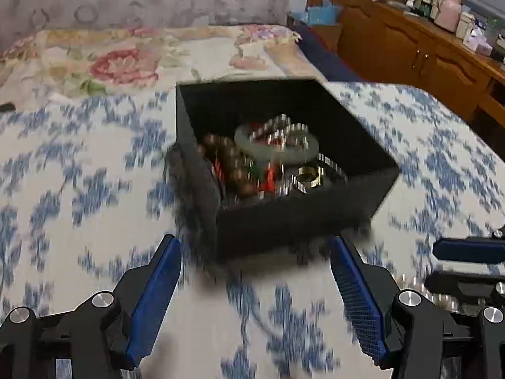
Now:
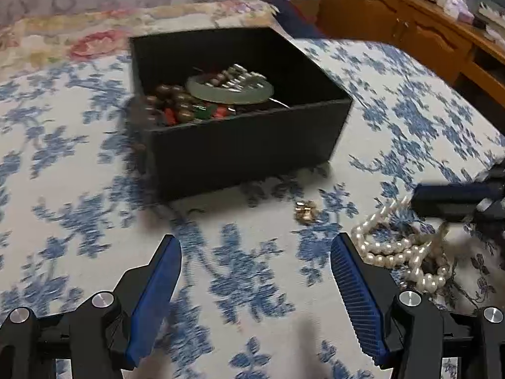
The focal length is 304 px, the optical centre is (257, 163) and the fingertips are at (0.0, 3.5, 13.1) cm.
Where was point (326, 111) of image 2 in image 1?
[377, 181]
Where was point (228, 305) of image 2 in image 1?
[283, 363]
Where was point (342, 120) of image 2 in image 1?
[389, 186]
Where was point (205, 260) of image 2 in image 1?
[260, 320]
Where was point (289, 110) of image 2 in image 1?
[347, 183]
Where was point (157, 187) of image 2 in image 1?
[214, 250]
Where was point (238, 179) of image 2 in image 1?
[288, 240]
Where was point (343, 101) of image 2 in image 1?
[393, 170]
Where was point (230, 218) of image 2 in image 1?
[282, 280]
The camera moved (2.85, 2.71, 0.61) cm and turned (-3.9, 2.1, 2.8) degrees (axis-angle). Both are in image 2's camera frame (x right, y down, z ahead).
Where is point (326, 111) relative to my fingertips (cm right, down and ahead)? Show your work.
Match in image 1: (377, 181)
Lens distortion: small
With the camera's turn undone = (377, 181) rotated by (3.9, -2.1, -2.8) degrees = (364, 155)
Parallax in y = 155 - 111 = 44 px
Pixels from centre = 155 - 163 = -8 px
Depth = (focal length · move down - pixels from centre · move ahead) / parallax = (304 · 2.71 - (-8) · 0.61) / 44 = (823.84 - (-4.88)) / 44 = 828.72 / 44 = 18.8 cm
Right of the camera ≈ 4.4 cm
Down from the camera ≈ -3.3 cm
Offset = (right, down, depth) - fingertips = (4.4, -3.3, 18.8) - (0.0, 3.5, 13.1) = (4.4, -6.8, 5.7) cm
Is that point where the fingertips would close? no
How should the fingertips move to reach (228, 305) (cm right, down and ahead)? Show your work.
Match in image 1: (283, 363)
Lens distortion: too large to triangulate
Estimated depth ≈ 14.1 cm
Right of the camera ≈ -1.5 cm
Down from the camera ≈ 7.2 cm
Offset = (right, down, depth) - fingertips = (-1.5, 7.2, 14.1) - (0.0, 3.5, 13.1) = (-1.5, 3.7, 1.0) cm
Is that point where the fingertips would close? no
